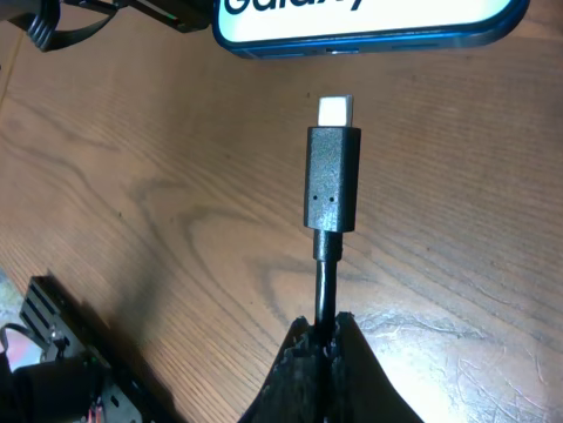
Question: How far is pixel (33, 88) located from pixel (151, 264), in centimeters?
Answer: Close to 46.0 centimeters.

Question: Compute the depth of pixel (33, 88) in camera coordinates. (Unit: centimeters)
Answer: Somewhere near 67.1 centimeters.

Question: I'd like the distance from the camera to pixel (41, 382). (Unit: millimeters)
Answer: Somewhere near 369 millimeters.

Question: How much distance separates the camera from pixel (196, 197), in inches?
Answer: Roughly 15.3 inches from the viewpoint.

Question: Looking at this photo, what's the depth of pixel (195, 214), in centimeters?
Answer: Maybe 38.6 centimeters.

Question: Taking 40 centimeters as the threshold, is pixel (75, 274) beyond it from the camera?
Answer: yes

